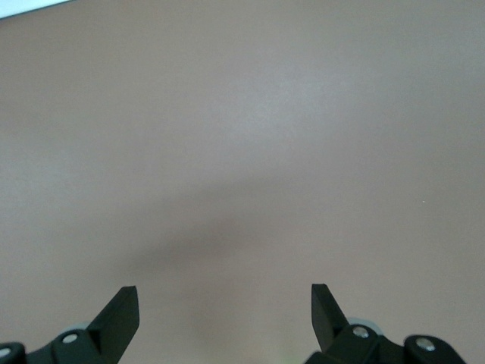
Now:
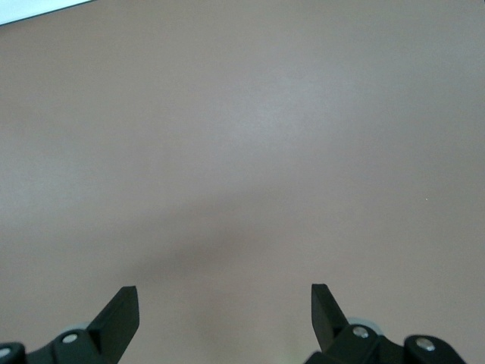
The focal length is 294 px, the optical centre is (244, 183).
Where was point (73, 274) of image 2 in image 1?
[69, 274]
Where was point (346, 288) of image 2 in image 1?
[342, 289]
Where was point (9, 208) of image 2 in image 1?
[4, 208]
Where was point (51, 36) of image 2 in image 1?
[44, 32]
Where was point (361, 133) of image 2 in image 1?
[359, 134]
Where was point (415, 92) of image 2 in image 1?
[415, 94]
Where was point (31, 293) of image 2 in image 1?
[27, 292]
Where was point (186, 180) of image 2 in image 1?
[182, 180]
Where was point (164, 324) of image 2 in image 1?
[160, 324]
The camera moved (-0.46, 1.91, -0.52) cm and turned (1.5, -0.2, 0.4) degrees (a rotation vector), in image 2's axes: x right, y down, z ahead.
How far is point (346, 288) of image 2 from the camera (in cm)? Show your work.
In image 1: (342, 289)
Lens distortion: small
Corrected for the turn = (342, 289) rotated by (-1.5, 0.2, -0.4) degrees = (345, 297)
Parallax in y = 297 - 288 = 9 px, too small to triangulate
Depth ~ 66.8 cm
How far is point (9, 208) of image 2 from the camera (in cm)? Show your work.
In image 1: (4, 208)
Lens distortion: small
Corrected for the turn = (4, 208) rotated by (-1.5, 0.2, -0.4) degrees = (5, 217)
Parallax in y = 217 - 208 = 9 px, too small to triangulate
Depth ~ 65.7 cm
